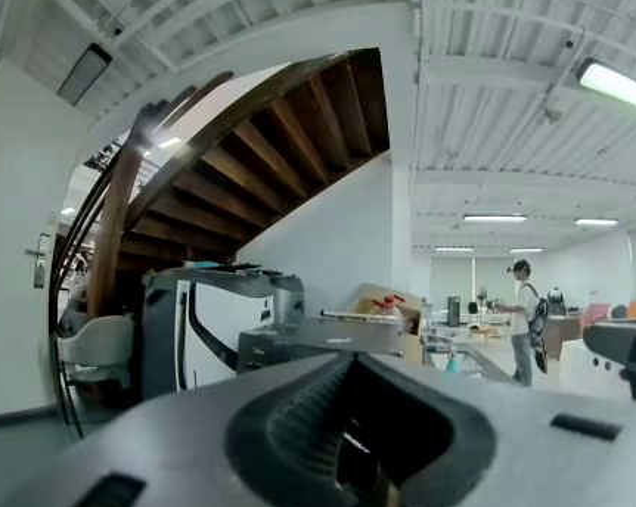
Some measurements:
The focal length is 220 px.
Find the distance between the surface at (396, 212) and the surface at (313, 204). Use feet.
3 ft
Is the surface at (182, 65) less than 9 ft from the camera?
yes
So how far away from us is the surface at (450, 50) in this picture in feet?
3 ft
How far into the scene is the surface at (396, 212), counting from the camera in feet?
7 ft
Tell me how far into the scene the surface at (272, 89) sits, measured from the camera. Use feet.
4 ft
Tell me the distance from the viewpoint to the surface at (496, 342). Use feet.
11 ft
